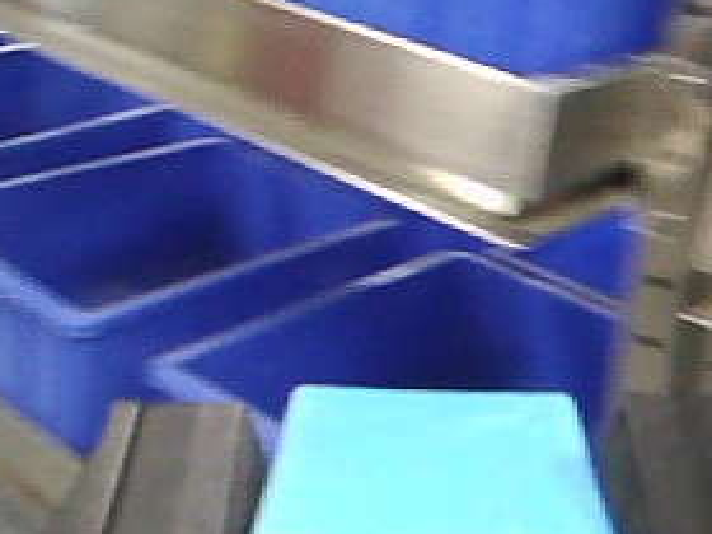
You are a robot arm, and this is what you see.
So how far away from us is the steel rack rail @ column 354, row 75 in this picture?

That's 0.833 m.

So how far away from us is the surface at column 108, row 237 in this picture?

That's 1.676 m.

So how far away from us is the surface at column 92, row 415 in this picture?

That's 1.317 m.

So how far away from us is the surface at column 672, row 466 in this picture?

That's 0.106 m.

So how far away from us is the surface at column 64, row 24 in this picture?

That's 1.047 m.

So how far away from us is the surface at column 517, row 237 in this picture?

That's 0.772 m.

